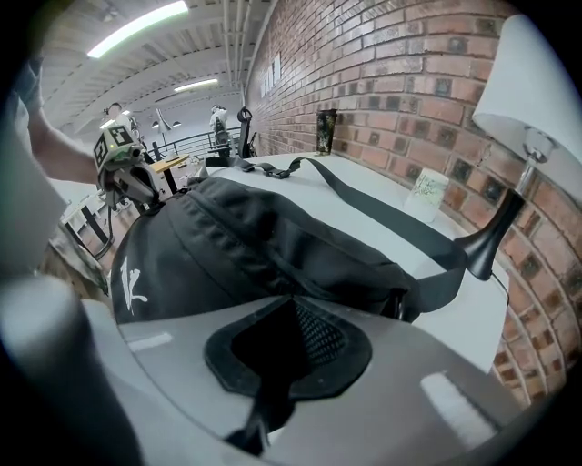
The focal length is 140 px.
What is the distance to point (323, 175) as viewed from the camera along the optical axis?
0.259m

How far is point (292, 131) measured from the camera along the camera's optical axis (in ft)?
3.206

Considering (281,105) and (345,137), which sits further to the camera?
(281,105)

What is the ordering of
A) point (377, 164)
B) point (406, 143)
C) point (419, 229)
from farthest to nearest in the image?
point (377, 164) → point (406, 143) → point (419, 229)

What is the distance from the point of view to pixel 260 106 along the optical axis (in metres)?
1.880

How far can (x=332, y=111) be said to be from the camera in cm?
44.0

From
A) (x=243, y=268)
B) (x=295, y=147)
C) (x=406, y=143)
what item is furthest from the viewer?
(x=295, y=147)

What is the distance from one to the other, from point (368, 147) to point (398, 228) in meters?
0.380

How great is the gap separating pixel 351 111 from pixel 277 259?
610 mm

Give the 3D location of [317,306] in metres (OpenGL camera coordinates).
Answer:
(0.017, -0.054, -0.089)

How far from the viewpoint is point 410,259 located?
141 mm

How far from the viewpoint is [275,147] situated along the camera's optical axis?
1559 millimetres

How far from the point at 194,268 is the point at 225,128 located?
14.536 ft

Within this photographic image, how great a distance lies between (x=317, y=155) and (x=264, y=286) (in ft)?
2.003

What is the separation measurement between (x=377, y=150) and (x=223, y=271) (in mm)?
525

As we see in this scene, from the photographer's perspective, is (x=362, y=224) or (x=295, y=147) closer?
(x=362, y=224)

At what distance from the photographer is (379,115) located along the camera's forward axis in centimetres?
31.3

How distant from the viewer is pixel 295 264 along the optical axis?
0.122m

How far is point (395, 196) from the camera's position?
0.277 metres

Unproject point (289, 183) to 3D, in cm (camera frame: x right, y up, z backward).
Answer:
(-0.8, 10.9, -31.1)

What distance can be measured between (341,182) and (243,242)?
0.732 feet

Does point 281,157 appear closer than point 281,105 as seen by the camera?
Yes

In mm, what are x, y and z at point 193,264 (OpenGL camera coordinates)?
(-98, -34, -115)
